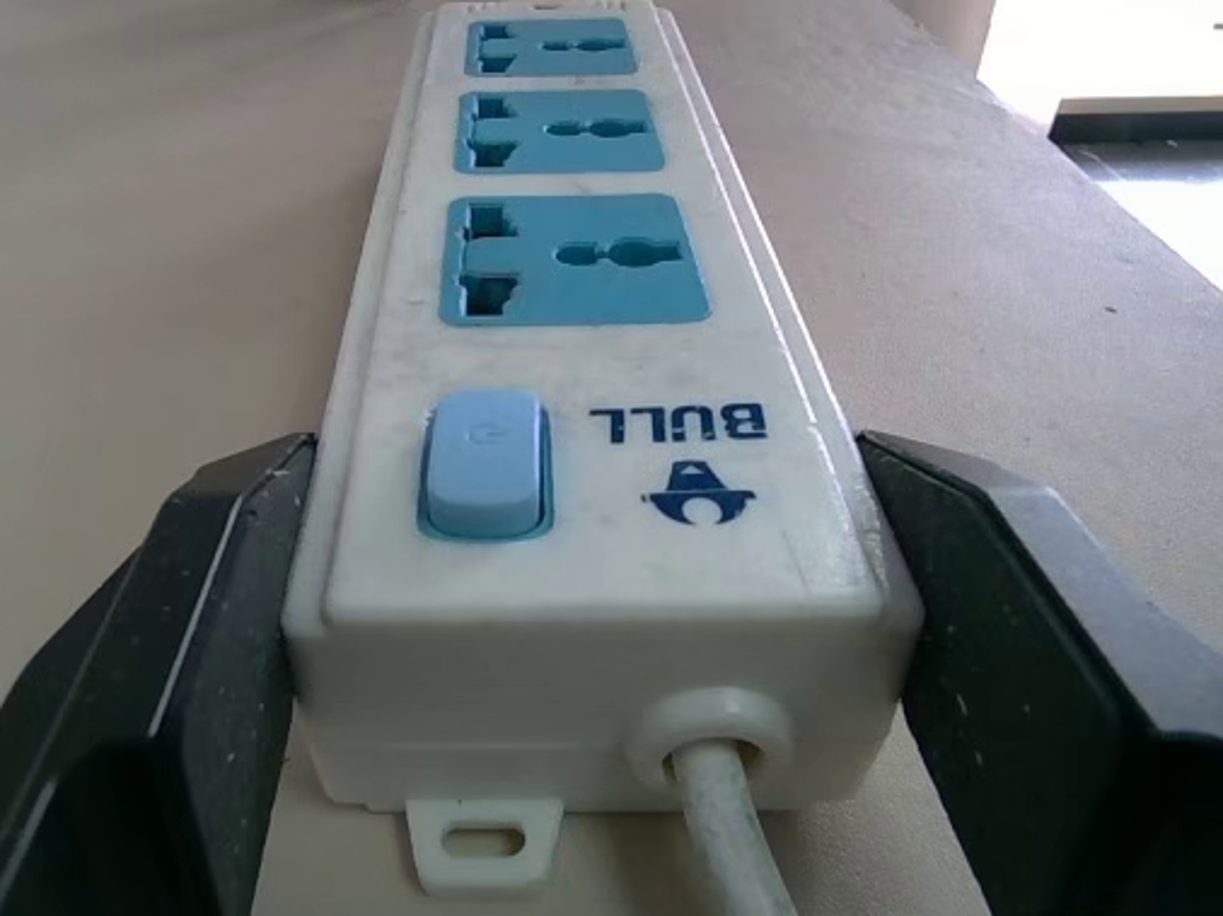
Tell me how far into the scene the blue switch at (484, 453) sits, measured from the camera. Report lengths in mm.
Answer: ~91 millimetres.
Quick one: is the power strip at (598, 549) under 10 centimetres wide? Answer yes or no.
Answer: Yes.
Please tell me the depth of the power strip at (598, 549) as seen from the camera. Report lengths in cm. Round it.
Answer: ~9 centimetres.
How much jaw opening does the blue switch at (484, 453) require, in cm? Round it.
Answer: ~1 centimetre.
